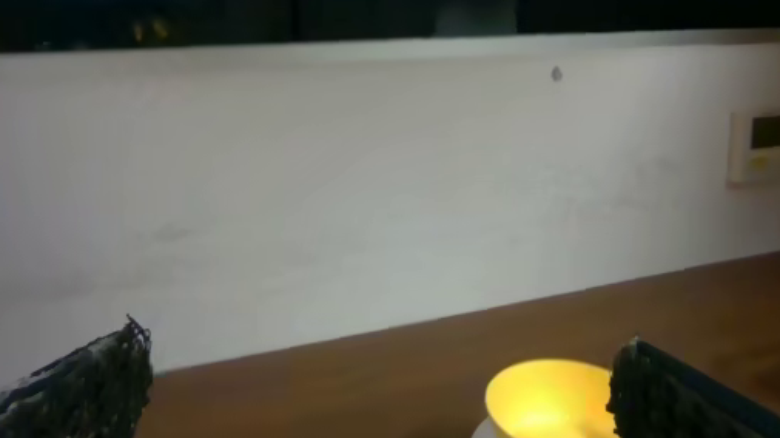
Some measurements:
Getting the TCP in line with the pale yellow bowl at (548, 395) takes 13.2 cm right and 26.4 cm down.
The gripper's remaining advance to be level with the pale yellow bowl is 22.4 cm.
